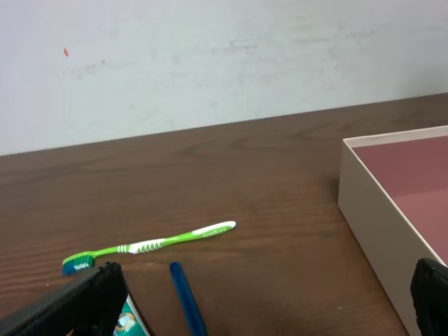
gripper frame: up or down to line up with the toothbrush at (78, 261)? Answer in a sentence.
For pointing at the toothbrush at (78, 261), the required vertical shift in the gripper's own frame is down.
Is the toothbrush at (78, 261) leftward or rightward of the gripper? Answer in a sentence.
In the photo, the toothbrush at (78, 261) is found to the left of the gripper.
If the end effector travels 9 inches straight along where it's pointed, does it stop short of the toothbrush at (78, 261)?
no
